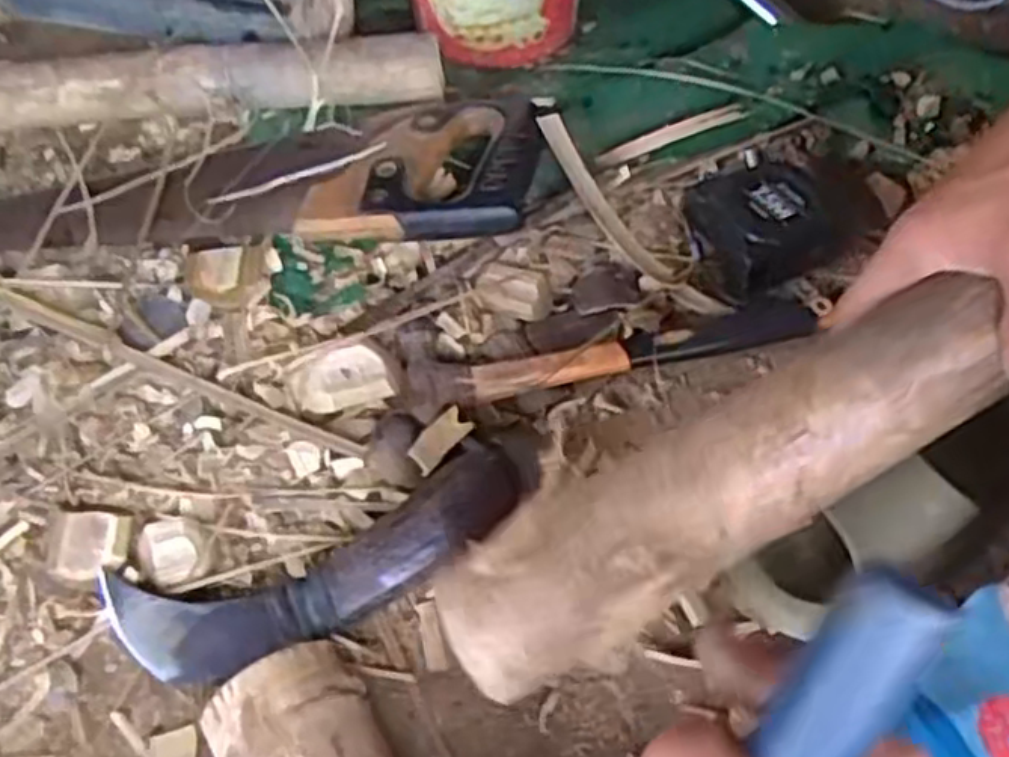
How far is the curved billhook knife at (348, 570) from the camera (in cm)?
50.7
